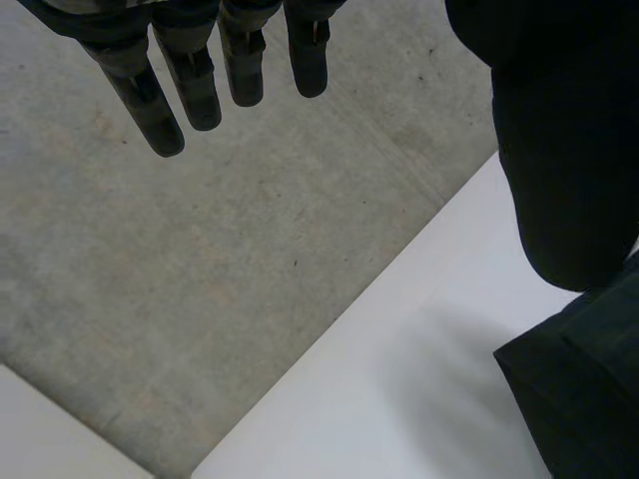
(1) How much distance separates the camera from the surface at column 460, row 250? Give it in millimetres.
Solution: About 426 millimetres.
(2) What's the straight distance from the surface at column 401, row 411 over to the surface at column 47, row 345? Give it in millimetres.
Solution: 489 millimetres
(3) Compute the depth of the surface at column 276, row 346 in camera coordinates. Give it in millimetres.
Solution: I'd estimate 567 millimetres.
